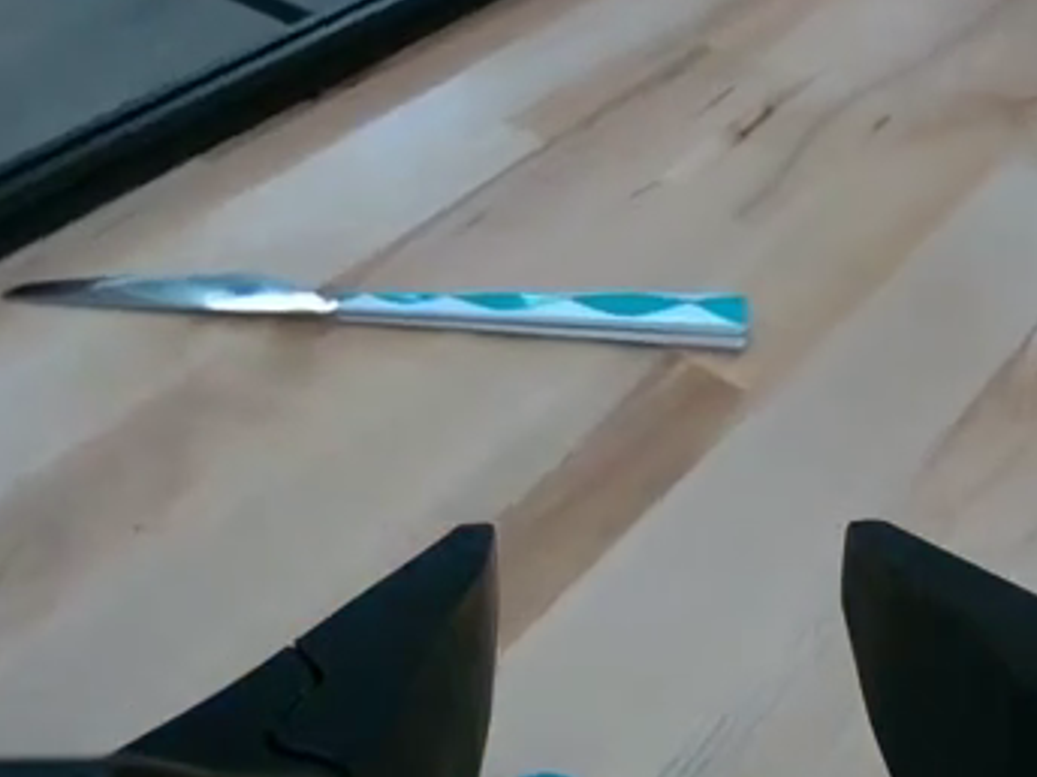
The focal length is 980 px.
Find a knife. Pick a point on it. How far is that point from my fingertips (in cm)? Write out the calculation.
Where the fingertips would meet: at (673, 568), depth ≈ 11.0 cm
Knife: at (390, 308), depth ≈ 29.4 cm
Ahead = object depth - fingertip depth = 29.4 - 11.0 = 18.4 cm
Right of the fingertips ≈ -6.8 cm
Down from the fingertips ≈ -4.6 cm
Total distance = sqrt(ahead^2 + right^2 + down^2) = sqrt(18.4^2 + (-6.8)^2 + (-4.6)^2) = 20.1 cm
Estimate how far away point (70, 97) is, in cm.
206.5
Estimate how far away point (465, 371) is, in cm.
28.0
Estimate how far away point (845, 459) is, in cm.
25.2
